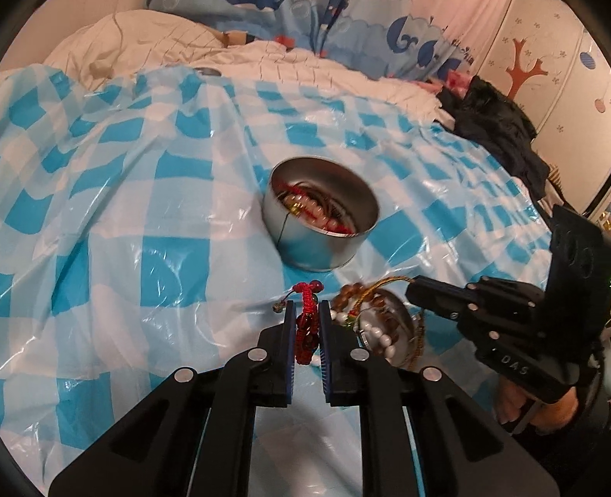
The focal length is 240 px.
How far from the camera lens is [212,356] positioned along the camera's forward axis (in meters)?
0.14

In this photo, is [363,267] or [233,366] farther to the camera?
[363,267]

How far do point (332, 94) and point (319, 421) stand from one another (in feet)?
2.15

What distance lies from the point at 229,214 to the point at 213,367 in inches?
4.79

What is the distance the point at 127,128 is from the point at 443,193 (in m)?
0.44

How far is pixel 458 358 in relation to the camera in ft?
0.56

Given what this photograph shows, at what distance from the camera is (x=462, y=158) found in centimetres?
56.2

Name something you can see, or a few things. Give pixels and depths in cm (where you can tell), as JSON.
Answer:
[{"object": "red braided bracelet", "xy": [305, 333]}, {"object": "metal tin", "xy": [319, 212], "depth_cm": 19.3}, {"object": "checked plastic sheet", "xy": [150, 227], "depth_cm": 16.0}]

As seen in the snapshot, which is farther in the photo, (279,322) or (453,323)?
(453,323)

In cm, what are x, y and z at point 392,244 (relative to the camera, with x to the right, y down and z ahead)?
(8.9, -0.4, 23.4)

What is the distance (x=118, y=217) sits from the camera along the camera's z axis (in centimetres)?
15.1

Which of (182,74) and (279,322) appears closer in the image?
(279,322)

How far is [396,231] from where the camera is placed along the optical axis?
9.54 inches

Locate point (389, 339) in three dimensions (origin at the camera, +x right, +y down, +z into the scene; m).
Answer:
(0.066, 0.071, 0.168)

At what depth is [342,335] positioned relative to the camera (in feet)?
0.30

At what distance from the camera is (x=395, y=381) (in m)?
0.06

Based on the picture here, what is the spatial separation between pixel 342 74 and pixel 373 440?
0.89m

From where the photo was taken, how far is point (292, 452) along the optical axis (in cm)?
10.5
